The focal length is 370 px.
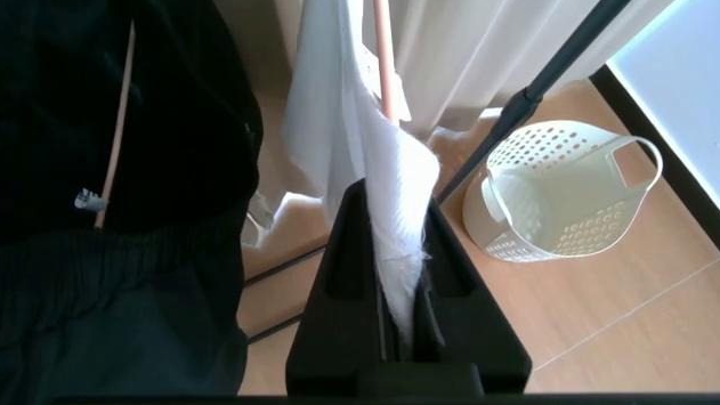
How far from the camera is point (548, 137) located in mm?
1082

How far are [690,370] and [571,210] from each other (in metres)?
0.61

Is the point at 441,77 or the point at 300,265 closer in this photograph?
the point at 441,77

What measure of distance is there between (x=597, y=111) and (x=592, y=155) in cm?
43.4

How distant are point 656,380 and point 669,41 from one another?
40.59 inches

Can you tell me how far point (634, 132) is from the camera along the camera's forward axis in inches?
52.80

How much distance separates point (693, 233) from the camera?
1281mm

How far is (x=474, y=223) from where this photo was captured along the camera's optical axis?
44.57 inches

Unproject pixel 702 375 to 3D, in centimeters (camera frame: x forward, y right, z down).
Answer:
(113.0, 104.9, 53.3)

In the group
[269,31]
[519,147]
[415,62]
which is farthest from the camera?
[519,147]

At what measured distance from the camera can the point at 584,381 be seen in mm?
1116

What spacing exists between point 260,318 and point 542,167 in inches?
40.20

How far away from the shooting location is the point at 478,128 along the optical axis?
136.5cm

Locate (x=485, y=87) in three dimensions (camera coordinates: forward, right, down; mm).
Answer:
(1061, 363, -332)

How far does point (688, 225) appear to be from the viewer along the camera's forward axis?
129.1 centimetres

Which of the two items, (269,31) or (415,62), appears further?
(415,62)

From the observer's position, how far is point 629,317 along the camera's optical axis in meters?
1.18

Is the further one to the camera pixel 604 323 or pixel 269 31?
pixel 604 323

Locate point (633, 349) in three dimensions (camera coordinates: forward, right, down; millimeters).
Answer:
(1150, 859, 463)

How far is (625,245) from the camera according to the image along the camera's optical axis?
4.139 ft

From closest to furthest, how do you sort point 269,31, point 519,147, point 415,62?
1. point 269,31
2. point 415,62
3. point 519,147

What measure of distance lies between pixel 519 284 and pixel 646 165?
2.193 ft

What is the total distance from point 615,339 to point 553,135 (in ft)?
2.23
